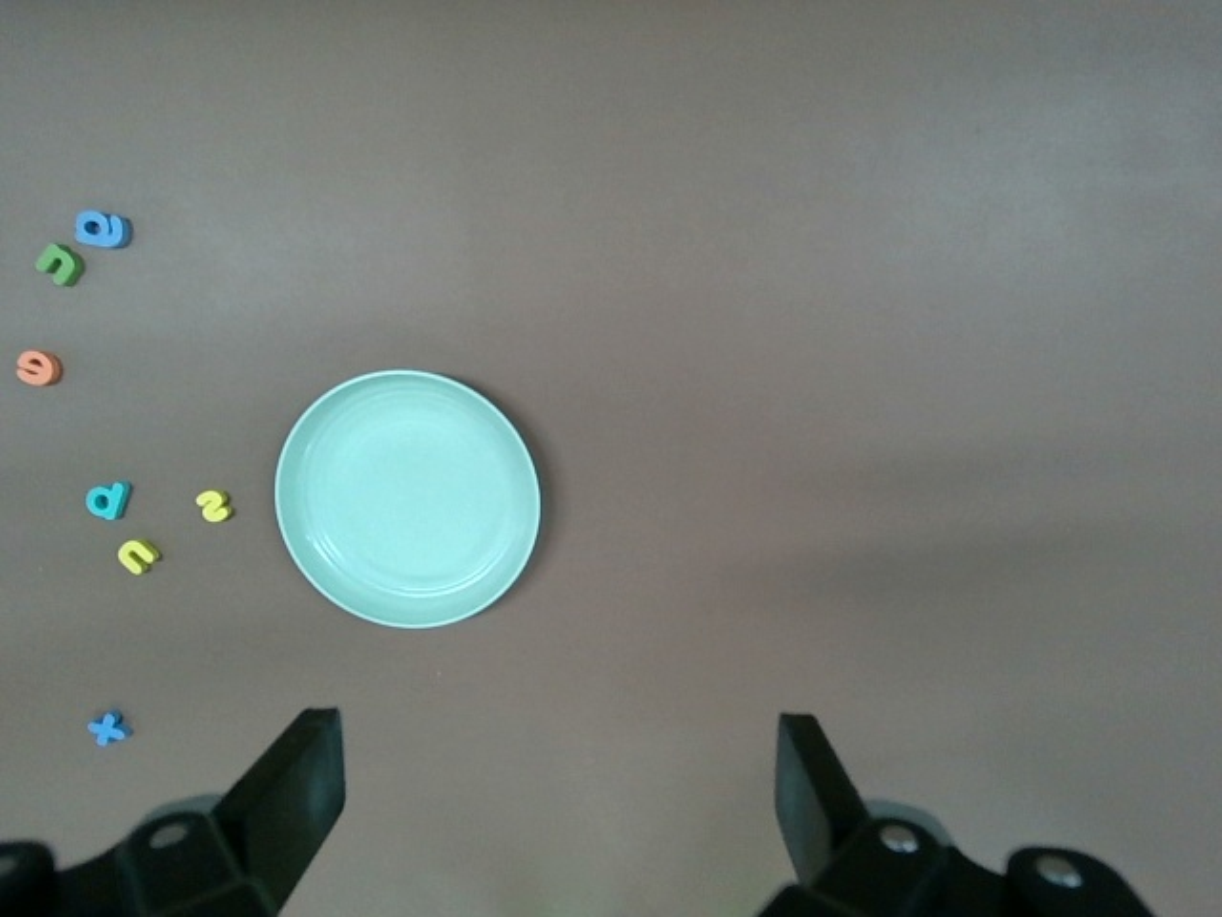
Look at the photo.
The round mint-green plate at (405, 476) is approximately 198 millimeters in width.
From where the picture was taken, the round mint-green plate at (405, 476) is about 571 millimeters away.
